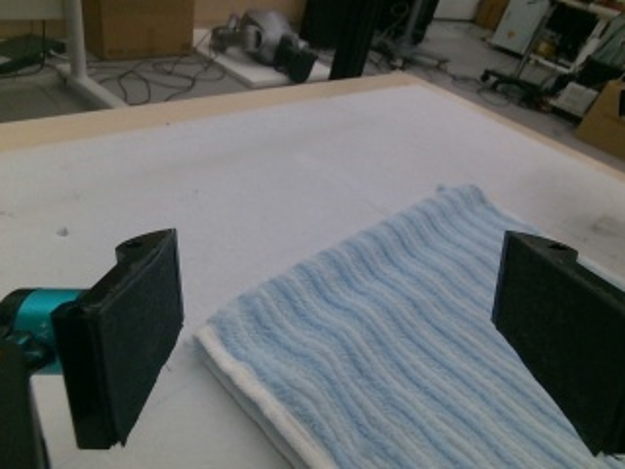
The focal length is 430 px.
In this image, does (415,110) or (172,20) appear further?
(172,20)

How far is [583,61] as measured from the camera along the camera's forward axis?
3.24 metres

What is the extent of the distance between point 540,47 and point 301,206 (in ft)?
14.22

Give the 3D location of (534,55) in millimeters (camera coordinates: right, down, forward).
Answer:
(1917, -1549, 3719)

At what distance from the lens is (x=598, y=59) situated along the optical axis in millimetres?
3086

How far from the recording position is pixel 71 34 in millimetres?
1613

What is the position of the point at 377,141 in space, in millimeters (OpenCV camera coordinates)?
(63, -90, 412)

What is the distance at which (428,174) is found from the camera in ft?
1.25

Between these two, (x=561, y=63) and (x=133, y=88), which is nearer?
(x=133, y=88)

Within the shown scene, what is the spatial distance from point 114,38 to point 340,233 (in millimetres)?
2249

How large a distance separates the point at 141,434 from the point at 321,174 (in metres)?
0.23

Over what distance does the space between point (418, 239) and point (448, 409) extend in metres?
0.13

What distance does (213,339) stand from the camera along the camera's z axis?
0.622 feet

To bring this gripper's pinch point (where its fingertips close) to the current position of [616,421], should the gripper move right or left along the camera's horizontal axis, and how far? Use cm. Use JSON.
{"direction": "right", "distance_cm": 4.1}

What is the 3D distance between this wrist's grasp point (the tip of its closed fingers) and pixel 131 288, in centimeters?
5.5

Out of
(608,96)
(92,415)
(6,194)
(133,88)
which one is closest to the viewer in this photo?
(92,415)

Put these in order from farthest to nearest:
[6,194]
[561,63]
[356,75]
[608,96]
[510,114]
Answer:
1. [561,63]
2. [510,114]
3. [608,96]
4. [356,75]
5. [6,194]

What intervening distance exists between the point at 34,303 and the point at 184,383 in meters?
0.11

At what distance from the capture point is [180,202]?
10.43 inches

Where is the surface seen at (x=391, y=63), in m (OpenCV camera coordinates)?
(0.580, -1.260, 3.140)

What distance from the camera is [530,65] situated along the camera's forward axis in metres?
3.72

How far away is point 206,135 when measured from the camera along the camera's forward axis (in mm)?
341

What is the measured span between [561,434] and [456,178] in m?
0.24

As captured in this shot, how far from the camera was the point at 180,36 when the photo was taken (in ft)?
7.48

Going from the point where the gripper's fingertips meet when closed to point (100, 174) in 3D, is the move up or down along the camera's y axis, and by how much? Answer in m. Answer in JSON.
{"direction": "up", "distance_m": 0.046}

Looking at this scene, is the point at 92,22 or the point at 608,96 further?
the point at 608,96

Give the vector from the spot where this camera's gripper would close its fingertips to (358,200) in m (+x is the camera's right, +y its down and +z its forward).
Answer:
(0.029, -0.033, 0.205)
